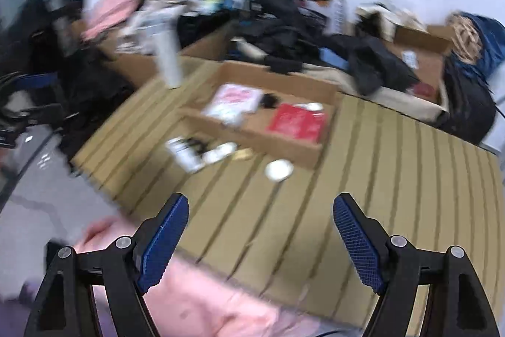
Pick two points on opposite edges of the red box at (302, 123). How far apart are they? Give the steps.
True span ≈ 10.4 cm
Opposite edges: (274, 116), (321, 129)
Span in pixels = √((321 - 274)² + (129 - 116)²) = 49 px
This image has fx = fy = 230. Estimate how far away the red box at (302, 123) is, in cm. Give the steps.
Depth = focal length · true span / span in pixels = 230 · 10.4 / 49 = 48.8 cm
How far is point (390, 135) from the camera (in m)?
0.496
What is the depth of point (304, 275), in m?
0.312
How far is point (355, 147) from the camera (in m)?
0.478
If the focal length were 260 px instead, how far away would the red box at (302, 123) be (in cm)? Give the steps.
Depth = focal length · true span / span in pixels = 260 · 10.4 / 49 = 55.2 cm
